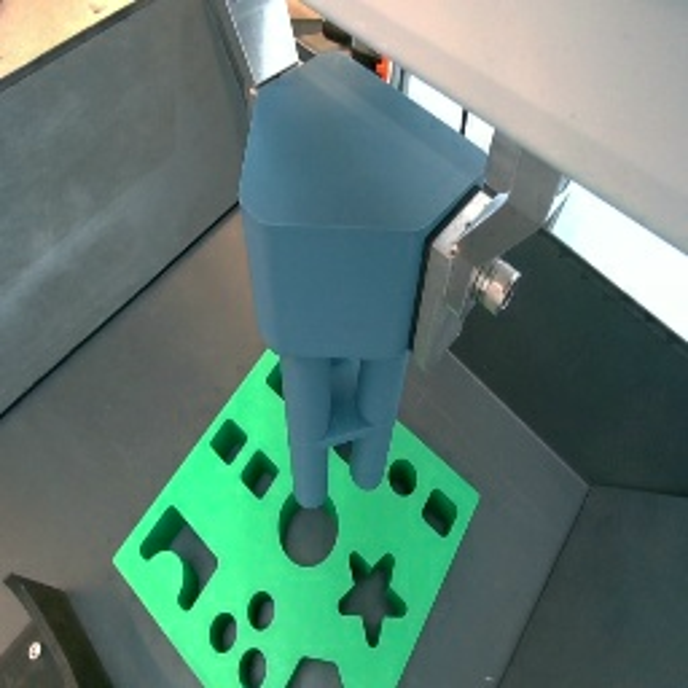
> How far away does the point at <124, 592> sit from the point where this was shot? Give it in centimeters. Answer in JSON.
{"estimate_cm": 38.7}
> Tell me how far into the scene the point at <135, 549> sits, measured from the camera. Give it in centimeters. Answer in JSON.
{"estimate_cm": 35.5}
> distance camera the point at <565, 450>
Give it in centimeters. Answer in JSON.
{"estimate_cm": 43.6}
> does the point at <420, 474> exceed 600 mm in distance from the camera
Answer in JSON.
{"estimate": false}
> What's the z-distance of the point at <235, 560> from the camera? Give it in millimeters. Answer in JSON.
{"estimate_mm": 353}
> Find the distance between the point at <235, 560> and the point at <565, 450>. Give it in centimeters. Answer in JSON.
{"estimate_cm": 34.0}
